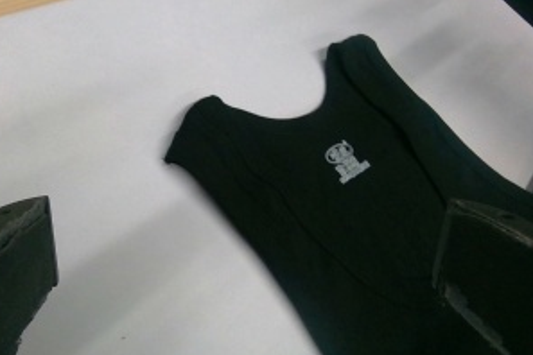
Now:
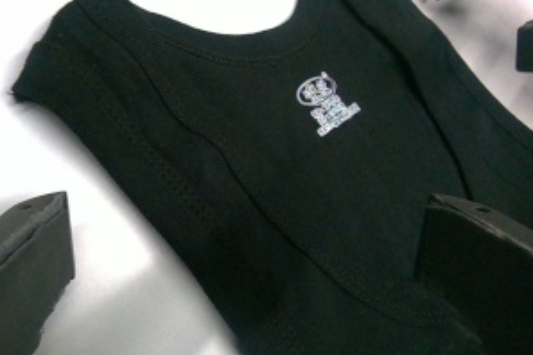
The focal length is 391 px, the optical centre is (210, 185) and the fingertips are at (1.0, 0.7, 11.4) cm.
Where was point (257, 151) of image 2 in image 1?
[301, 192]
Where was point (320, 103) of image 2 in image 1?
[341, 161]
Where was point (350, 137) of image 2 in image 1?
[363, 184]
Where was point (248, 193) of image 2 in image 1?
[297, 219]
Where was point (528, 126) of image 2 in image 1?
[504, 176]
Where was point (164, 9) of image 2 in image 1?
[243, 106]
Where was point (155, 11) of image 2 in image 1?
[239, 108]
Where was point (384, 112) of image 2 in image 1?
[388, 166]
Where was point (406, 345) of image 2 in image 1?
[401, 319]
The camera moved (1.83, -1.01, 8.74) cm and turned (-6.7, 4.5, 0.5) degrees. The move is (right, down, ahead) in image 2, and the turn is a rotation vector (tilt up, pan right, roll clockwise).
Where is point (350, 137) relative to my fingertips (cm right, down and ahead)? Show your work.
Match in image 1: (363, 184)
Lens distortion: small
Without the rotation = (363, 184) rotated by (6.7, -4.5, -0.5) degrees = (329, 137)
Parallax in x = 329 − 350 = -21 px
Pixels from centre = 329 − 210 = 119 px
Depth = (focal length × move right − pixels from centre × move ahead) / parallax = (391 × 1.83 − 119 × 8.74) / (-21) = (715.53 − 1040.06) / (-21) = -324.53 / (-21) = 15.5 cm
Right of the camera = (x − centre x) × depth / focal length = (350 − 210) × 15.5 / 391 = 5.5 cm
Down from the camera = (y − centre y) × depth / focal length = (137 − 185) × 15.5 / 391 = -1.9 cm
From the fingertips = (right, down, depth) − fingertips = (5.5, -1.9, 15.5) − (1.0, 0.7, 11.4) = (4.5, -2.6, 4.1) cm
Between the fingers? no
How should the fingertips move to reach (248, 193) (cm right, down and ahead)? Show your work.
Match in image 1: (297, 219)
Lens distortion: small
Without the rotation = (297, 219) rotated by (6.7, -4.5, -0.5) degrees = (265, 172)
Parallax in y = 172 − 193 = -21 px
Pixels from centre = 172 − 185 = -13 px
Depth = (focal length × move down − pixels from centre × move ahead) / parallax = (391 × (-1.01) − (-13) × 8.74) / (-21) = (-394.91 − (-113.62)) / (-21) = -281.29 / (-21) = 13.4 cm
Right of the camera = (x − centre x) × depth / focal length = (248 − 210) × 13.4 / 391 = 1.3 cm
Down from the camera = (y − centre y) × depth / focal length = (193 − 185) × 13.4 / 391 = 0.3 cm
From the fingertips = (right, down, depth) − fingertips = (1.3, 0.3, 13.4) − (1.0, 0.7, 11.4) = (0.3, -0.4, 2.0) cm
Between the fingers? no
